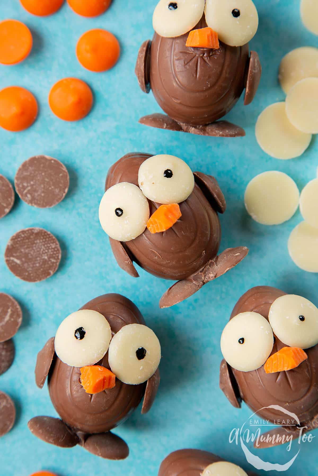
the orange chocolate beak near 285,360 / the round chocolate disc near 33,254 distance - 13.0 cm
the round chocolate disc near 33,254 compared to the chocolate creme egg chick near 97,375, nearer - the chocolate creme egg chick
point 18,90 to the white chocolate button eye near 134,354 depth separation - 4.7 cm
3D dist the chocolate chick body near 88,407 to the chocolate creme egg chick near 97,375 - 1.7 cm
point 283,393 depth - 23.2 cm
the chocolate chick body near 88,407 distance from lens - 23.8 cm
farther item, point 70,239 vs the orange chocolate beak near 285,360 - point 70,239
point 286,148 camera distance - 27.5 cm
